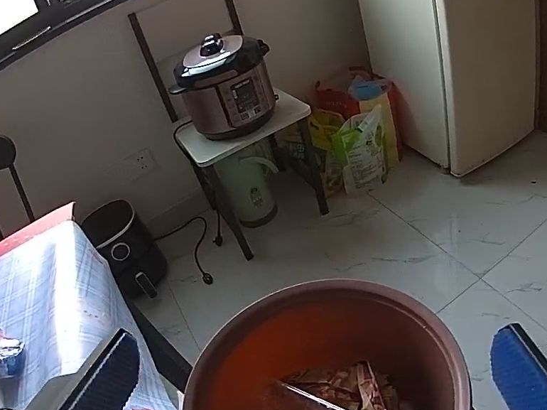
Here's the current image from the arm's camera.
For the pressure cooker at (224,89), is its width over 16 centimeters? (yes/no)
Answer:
yes
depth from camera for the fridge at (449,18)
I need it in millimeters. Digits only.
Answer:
1168
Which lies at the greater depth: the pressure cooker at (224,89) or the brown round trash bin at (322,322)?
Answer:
pressure cooker
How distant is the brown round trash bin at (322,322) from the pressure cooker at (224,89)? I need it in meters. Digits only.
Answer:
0.888
